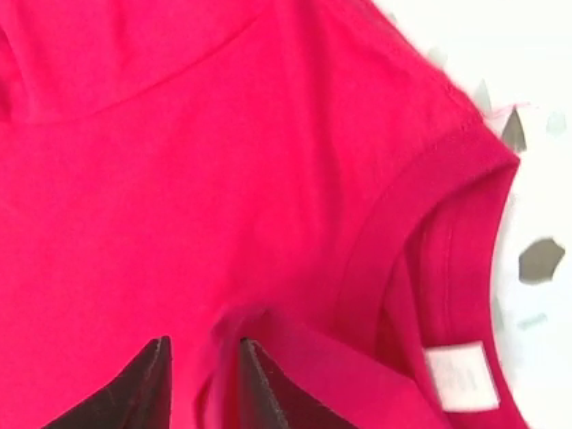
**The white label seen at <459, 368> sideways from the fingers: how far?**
Right by 10.0 centimeters.

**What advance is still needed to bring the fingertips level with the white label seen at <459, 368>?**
2.7 centimeters.

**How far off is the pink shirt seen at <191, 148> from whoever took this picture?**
25.2 centimeters.

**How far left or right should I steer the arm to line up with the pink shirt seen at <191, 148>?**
Left by 0.6 centimeters.

